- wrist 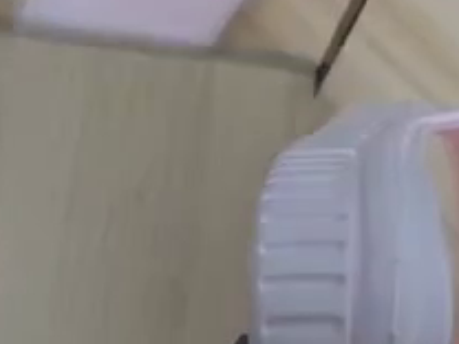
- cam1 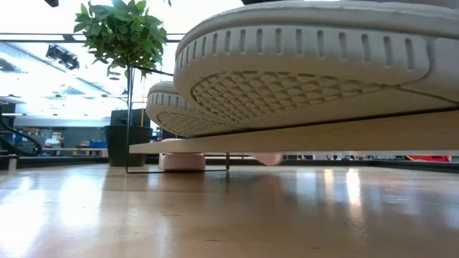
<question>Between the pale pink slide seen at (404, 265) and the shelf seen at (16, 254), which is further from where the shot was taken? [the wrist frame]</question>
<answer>shelf</answer>
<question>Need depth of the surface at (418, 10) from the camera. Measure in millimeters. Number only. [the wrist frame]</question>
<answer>361</answer>
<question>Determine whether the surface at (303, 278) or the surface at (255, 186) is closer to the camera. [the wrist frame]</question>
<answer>surface at (303, 278)</answer>
